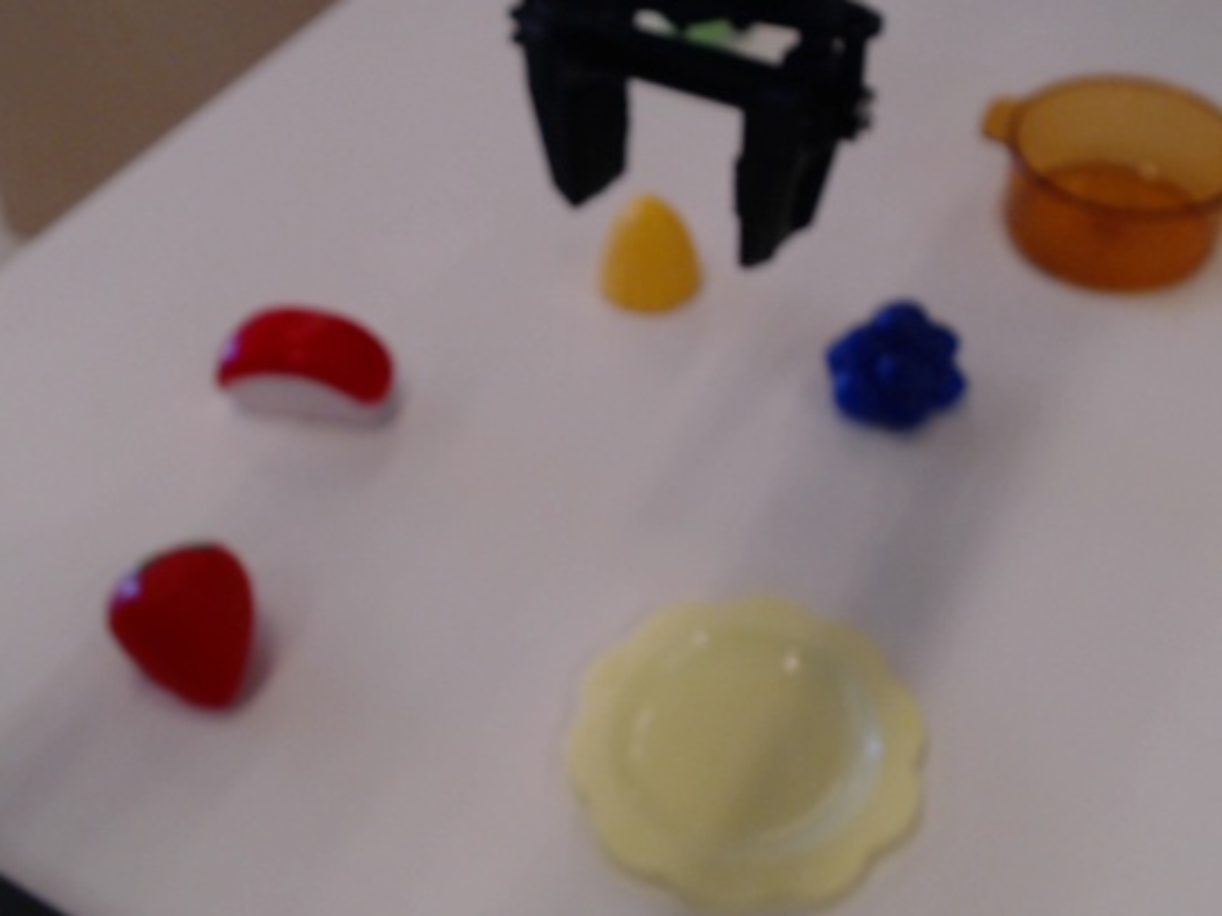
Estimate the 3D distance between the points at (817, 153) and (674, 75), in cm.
4.1
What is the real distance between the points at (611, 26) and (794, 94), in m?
0.06
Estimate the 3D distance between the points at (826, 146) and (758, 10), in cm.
4.4
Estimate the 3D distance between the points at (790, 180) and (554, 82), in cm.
6.9
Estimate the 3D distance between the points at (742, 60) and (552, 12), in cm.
5.1
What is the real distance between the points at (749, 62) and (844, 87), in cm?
2.8
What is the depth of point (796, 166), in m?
0.33
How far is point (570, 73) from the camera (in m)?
0.35
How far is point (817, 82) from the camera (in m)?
0.32
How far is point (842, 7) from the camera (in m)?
0.32
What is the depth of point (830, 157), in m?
0.35
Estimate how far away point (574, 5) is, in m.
0.35
